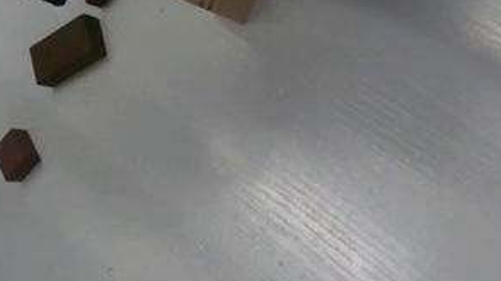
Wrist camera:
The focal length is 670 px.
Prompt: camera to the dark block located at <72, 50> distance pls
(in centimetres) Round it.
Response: 46 cm.

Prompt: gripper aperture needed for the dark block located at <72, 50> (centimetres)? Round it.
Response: 3 cm.

